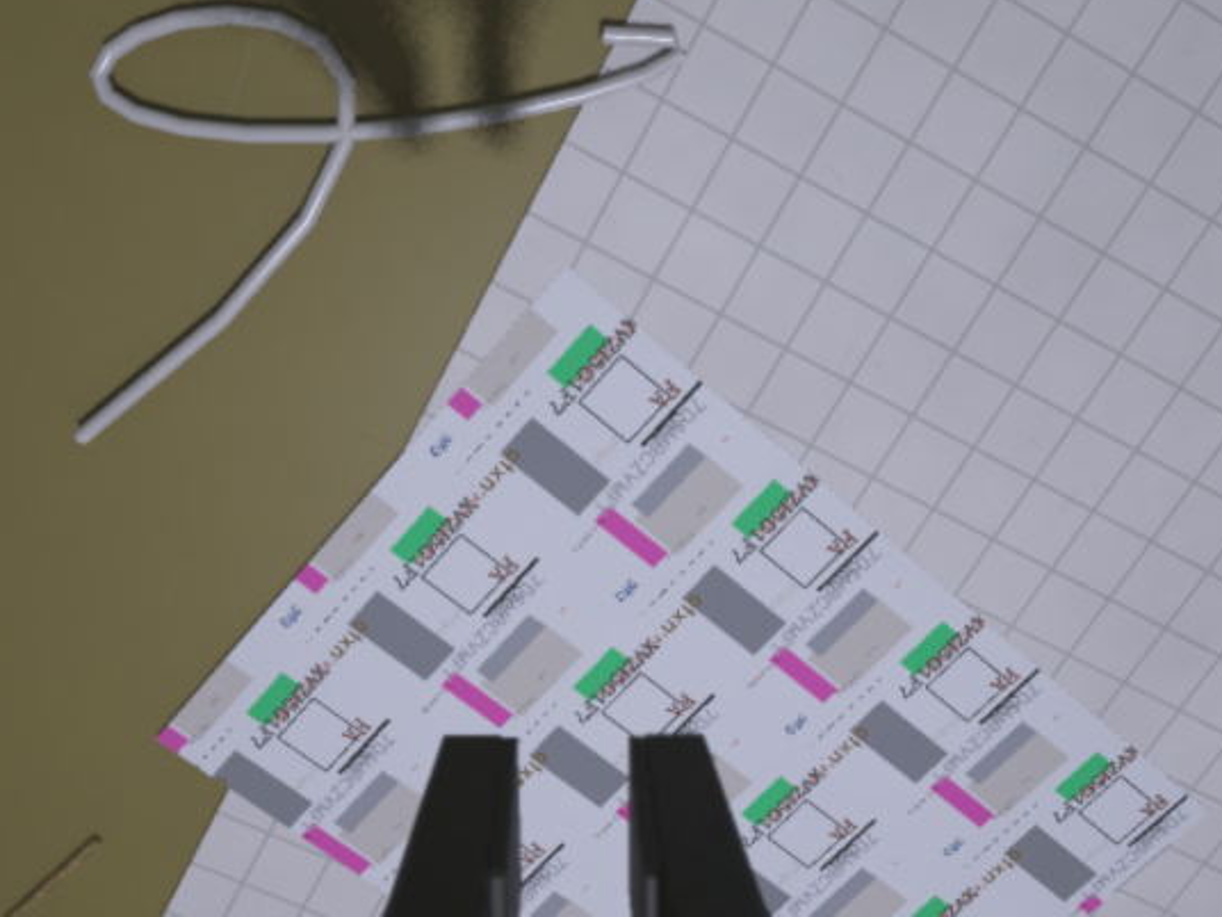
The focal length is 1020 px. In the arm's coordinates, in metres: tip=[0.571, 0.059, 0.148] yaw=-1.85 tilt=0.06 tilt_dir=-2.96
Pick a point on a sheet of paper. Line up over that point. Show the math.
Sheet of paper: at (666, 607)
Spot straight below the gripper: (553, 375)
Offset right in the picture ≈ 0.036 m
Offset up in the picture ≈ -0.079 m
Picture right, in the arm's axes = (cos(yaw), sin(yaw)) = (cos(-1.85), sin(-1.85)) = (-0.276, -0.961)
Picture up, in the arm's axes = (-sin(yaw), cos(yaw)) = (0.961, -0.276)
Move = offset right · picture right + offset up · picture up = 0.036 · (-0.276, -0.961) + (-0.079) · (0.961, -0.276) = (-0.086, -0.013) m
Target = tip + move = (0.571, 0.059) + (-0.086, -0.013) = (0.485, 0.046) m
Distance to move = √((-0.086)² + (-0.013)²) = 0.087 m
Lined up already (within 0.02 m)? 0.087 ≥ 0.02, so no
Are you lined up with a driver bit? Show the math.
Driver bit: at (55, 877)
Spot straight below the gripper: (553, 375)
Offset right in the picture ≈ -0.174 m
Offset up in the picture ≈ -0.177 m
Picture right, in the arm's axes = (cos(yaw), sin(yaw)) = (cos(-1.85), sin(-1.85)) = (-0.276, -0.961)
Picture up, in the arm's axes = (-sin(yaw), cos(yaw)) = (0.961, -0.276)
Move = offset right · picture right + offset up · picture up = -0.174 · (-0.276, -0.961) + (-0.177) · (0.961, -0.276) = (-0.122, 0.216) m
Target = tip + move = (0.571, 0.059) + (-0.122, 0.216) = (0.449, 0.275) m
Distance to move = √((-0.122)² + 0.216²) = 0.248 m
Lined up (within 0.02 m)? 0.248 ≥ 0.02, so no
